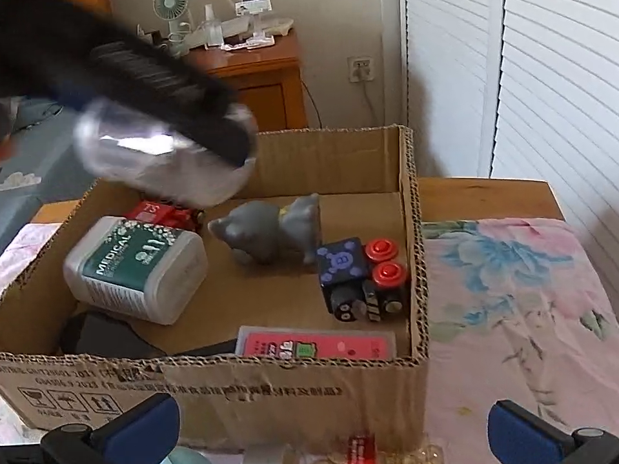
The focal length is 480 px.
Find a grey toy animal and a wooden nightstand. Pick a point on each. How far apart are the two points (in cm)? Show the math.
Grey toy animal: pixel (256, 230), depth ~ 31.6 cm
Wooden nightstand: pixel (267, 75), depth ~ 103.5 cm
Gap in the image plane ~ 46.7 cm
Depth gap = 103.5 - 31.6 = 71.9 cm
Total distance = sqrt(gap in the image plane**2 + depth gap**2) = sqrt(46.7**2 + 71.9**2) = 85.7 cm
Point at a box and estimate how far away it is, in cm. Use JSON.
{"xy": [239, 401], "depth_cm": 21.1}
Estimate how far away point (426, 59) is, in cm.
114.2
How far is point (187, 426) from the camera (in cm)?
23.0
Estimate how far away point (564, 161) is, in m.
0.54
